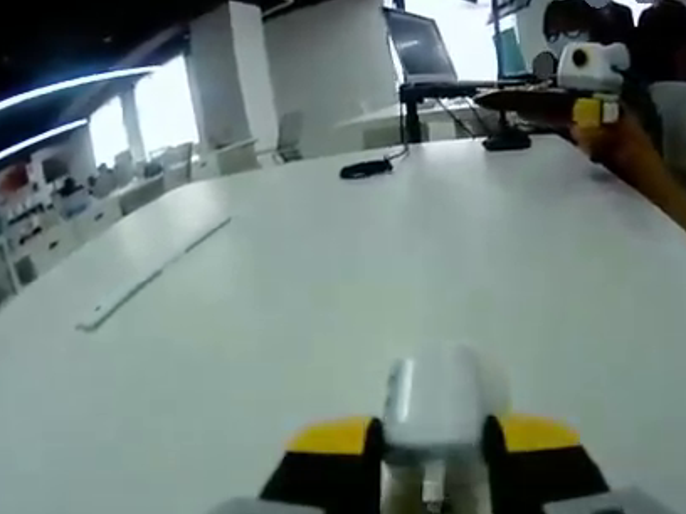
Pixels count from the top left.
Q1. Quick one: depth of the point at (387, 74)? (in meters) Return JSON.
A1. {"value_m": 4.386}

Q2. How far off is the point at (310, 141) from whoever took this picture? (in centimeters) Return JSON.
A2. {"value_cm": 516.8}

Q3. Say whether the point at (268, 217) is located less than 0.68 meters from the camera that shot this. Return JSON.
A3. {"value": true}

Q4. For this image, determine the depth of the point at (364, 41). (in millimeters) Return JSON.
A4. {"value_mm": 4293}

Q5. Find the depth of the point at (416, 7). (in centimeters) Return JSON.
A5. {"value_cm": 384.0}

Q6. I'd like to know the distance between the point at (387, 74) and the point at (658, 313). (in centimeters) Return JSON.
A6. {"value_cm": 495.1}

